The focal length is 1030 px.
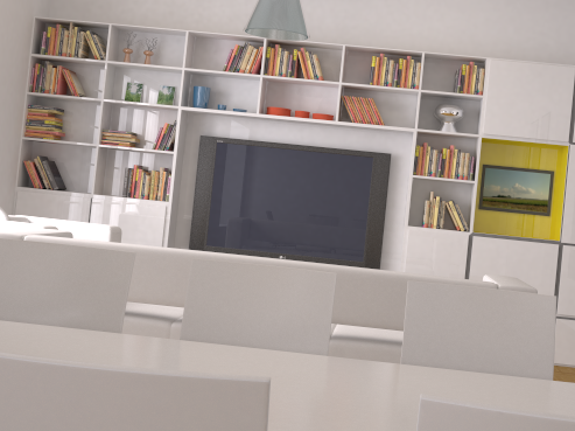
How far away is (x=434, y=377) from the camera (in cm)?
271

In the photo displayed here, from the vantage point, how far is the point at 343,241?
348 inches

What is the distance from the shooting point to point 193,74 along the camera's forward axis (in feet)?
29.6

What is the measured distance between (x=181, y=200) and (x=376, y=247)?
1746 millimetres

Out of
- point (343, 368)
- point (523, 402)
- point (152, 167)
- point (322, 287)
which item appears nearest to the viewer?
point (523, 402)

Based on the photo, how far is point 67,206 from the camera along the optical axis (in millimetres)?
8875

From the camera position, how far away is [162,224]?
28.8ft

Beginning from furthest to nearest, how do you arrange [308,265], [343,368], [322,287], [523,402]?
[308,265], [322,287], [343,368], [523,402]

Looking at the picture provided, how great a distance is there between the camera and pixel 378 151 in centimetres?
889

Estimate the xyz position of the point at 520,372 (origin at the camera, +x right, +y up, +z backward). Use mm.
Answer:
(727, -487, -3215)

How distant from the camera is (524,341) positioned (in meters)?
3.24

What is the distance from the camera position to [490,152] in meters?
8.80

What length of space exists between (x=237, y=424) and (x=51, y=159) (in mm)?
8159

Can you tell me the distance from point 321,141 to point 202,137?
3.38 ft

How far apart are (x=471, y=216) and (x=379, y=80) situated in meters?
1.39

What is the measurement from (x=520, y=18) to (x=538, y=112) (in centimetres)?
95

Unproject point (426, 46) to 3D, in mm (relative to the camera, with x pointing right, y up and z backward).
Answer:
(1211, 1476, -8931)

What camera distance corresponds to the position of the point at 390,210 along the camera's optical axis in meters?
8.89

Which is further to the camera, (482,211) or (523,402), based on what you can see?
(482,211)

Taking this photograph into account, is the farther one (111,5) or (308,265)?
(111,5)

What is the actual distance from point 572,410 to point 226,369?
2.72ft

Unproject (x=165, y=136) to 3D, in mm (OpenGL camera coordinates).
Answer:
(-1043, 679, -8866)

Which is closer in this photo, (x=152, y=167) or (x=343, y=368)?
(x=343, y=368)
